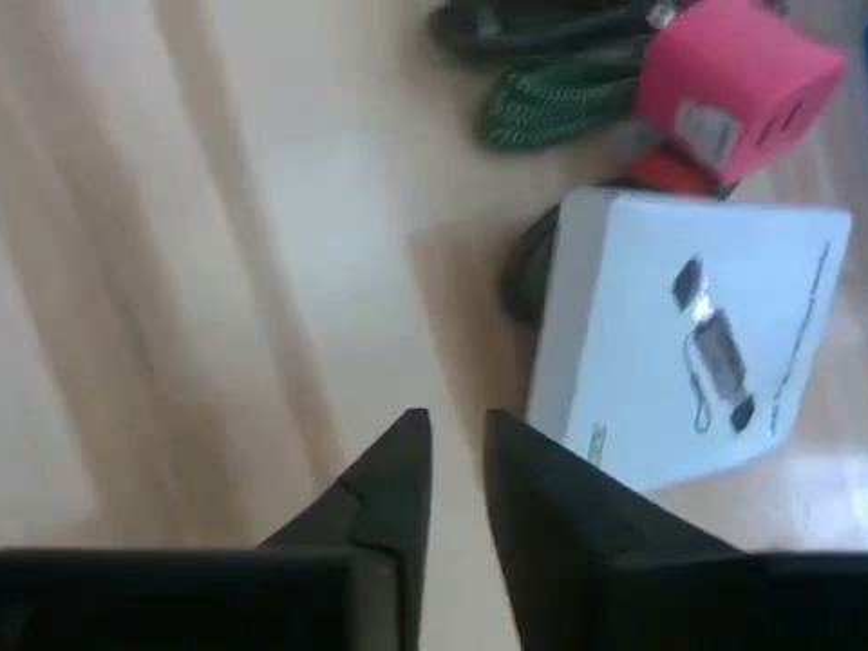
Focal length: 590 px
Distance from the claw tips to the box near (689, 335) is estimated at 0.083 metres.
